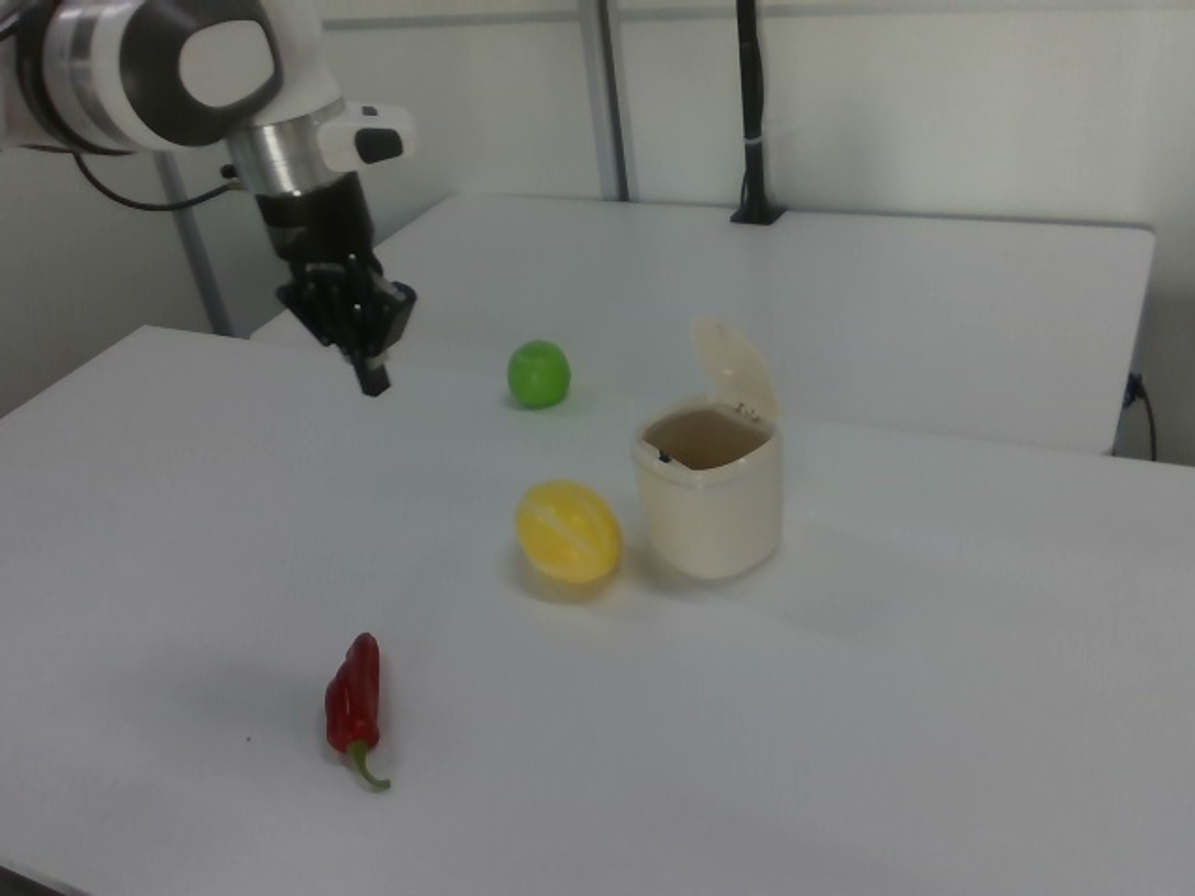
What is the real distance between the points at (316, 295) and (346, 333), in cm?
4.0
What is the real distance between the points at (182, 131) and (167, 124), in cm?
1.0
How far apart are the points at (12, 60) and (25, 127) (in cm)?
4.0
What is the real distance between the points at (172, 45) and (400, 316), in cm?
25.7
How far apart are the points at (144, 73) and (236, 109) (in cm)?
5.8
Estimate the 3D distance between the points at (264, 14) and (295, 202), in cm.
13.0
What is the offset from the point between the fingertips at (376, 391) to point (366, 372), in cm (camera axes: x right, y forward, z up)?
-0.3, -2.2, 1.4
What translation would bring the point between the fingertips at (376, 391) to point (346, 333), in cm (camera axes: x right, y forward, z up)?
-1.7, -3.3, 4.3
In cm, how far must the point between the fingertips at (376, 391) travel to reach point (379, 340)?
6.8
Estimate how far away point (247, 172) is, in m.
0.779
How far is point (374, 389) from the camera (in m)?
0.898
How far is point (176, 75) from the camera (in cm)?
65.8
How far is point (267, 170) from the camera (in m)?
0.770
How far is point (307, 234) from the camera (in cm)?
80.0
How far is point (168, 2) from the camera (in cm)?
66.1
